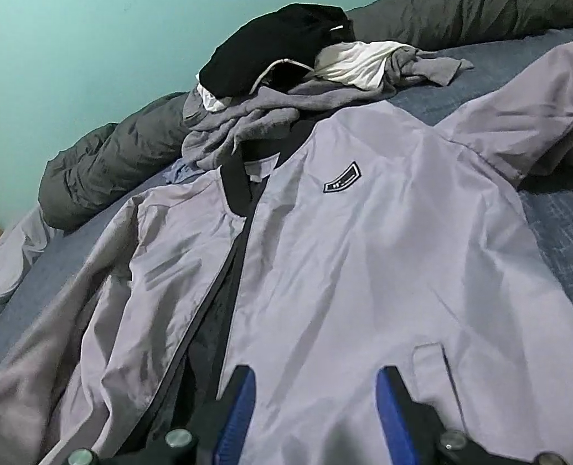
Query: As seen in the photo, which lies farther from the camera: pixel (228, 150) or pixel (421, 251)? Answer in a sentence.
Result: Pixel (228, 150) sits farther back.
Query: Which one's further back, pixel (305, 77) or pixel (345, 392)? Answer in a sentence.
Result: Pixel (305, 77) lies farther out.
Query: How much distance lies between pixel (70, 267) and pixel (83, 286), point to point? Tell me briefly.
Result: 44 cm
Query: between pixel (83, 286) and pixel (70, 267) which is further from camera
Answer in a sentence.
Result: Pixel (70, 267) is farther.
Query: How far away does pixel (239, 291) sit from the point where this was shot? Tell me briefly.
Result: Somewhere near 27 cm.
